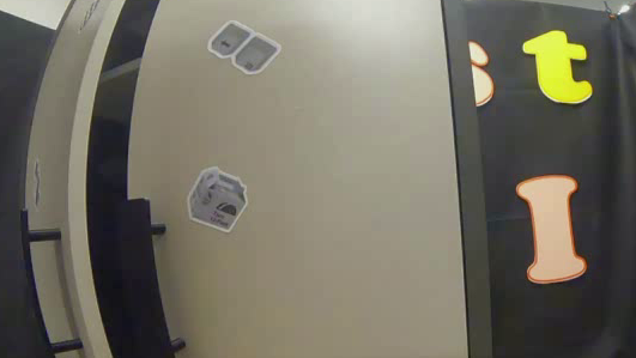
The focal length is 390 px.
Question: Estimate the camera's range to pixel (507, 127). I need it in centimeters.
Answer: Around 83.2 centimeters

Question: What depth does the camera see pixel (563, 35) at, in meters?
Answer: Around 0.870 meters

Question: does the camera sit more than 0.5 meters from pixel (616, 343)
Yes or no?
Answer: Yes

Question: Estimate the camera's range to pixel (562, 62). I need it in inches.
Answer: Around 33.5 inches

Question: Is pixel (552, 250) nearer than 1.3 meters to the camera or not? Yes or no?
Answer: Yes

